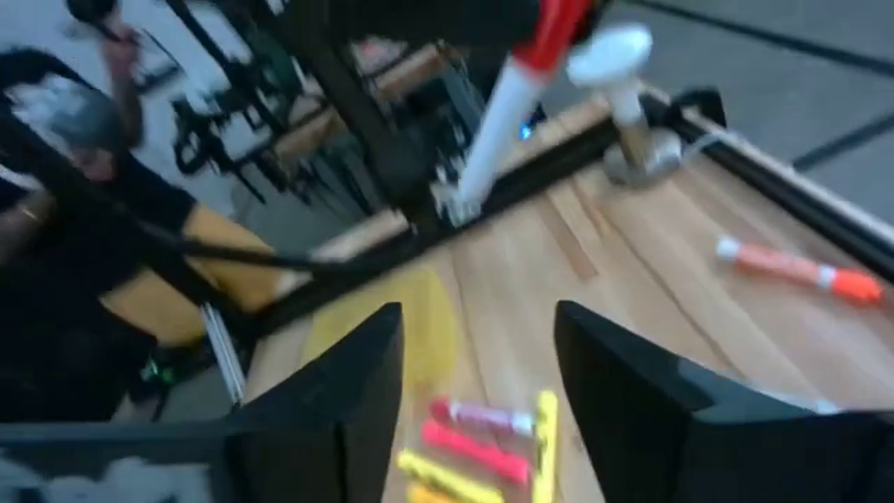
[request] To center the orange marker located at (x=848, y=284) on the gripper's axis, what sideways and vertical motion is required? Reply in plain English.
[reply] You'd move 31.0 centimeters to the right and 9.5 centimeters down.
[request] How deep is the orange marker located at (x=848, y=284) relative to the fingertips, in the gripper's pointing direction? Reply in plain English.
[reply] Something like 22.8 centimeters.
